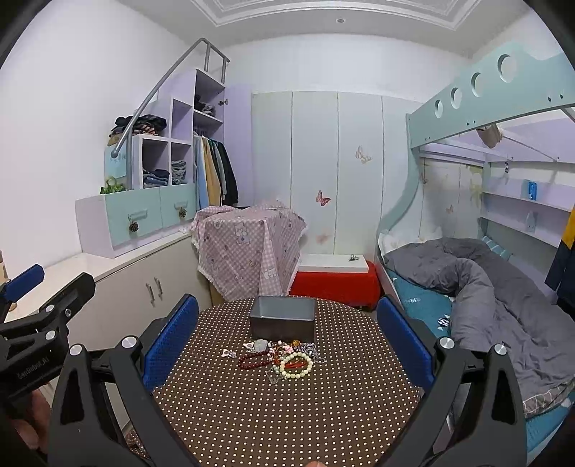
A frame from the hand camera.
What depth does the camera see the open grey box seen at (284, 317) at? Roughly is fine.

0.5 metres

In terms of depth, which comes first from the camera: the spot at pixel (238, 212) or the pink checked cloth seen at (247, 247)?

The pink checked cloth seen at (247, 247)

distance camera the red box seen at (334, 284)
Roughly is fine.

1.7 metres

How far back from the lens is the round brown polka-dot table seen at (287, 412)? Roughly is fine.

0.3 metres

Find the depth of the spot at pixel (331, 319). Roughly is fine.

0.5 metres

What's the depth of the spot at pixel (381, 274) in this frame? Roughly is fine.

1.6 metres

